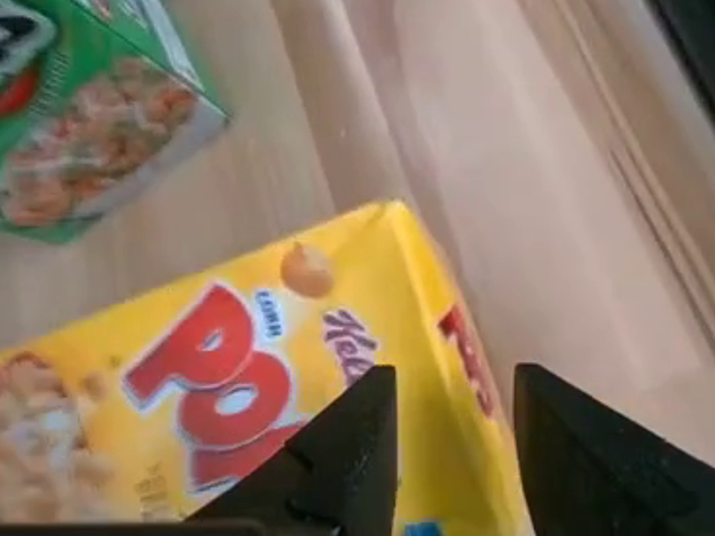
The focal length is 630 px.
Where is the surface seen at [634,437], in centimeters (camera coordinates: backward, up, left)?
(-7.3, -2.0, -3.3)

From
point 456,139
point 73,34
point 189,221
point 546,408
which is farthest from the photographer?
point 189,221

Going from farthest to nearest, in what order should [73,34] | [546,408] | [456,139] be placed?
[456,139], [73,34], [546,408]

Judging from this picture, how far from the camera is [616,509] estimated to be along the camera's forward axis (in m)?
0.064

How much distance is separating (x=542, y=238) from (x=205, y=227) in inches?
3.79

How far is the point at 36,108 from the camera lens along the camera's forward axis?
0.519 ft

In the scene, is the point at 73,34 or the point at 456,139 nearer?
the point at 73,34

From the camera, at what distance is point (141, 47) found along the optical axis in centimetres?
16.0

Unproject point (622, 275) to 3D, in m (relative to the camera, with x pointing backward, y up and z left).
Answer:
(-0.155, -0.002, -0.067)

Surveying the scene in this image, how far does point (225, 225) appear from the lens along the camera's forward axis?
18.6 centimetres

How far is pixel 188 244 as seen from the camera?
0.189 meters

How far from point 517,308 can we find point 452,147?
0.046 meters

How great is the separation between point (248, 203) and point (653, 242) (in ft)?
0.364

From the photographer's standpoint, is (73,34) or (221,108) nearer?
(73,34)

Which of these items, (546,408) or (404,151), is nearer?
(546,408)

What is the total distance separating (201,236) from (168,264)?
0.043ft

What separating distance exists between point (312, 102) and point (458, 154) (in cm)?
4.7

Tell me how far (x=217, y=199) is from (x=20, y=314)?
77 millimetres

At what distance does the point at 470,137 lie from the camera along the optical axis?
0.165 meters

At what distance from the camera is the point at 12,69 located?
0.477 feet

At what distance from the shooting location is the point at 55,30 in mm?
142

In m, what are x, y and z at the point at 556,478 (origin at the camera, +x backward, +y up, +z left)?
(-0.081, -0.028, -0.026)

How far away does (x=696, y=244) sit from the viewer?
0.517 ft
